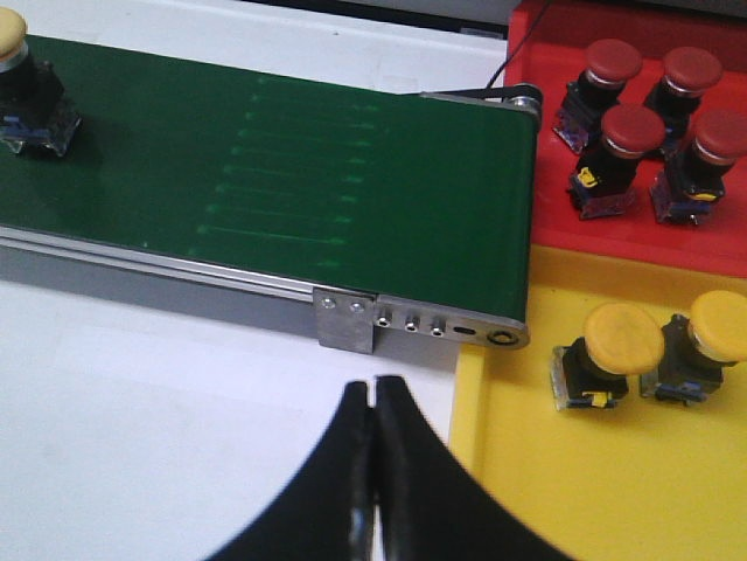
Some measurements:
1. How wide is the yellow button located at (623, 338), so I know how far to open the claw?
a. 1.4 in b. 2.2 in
a
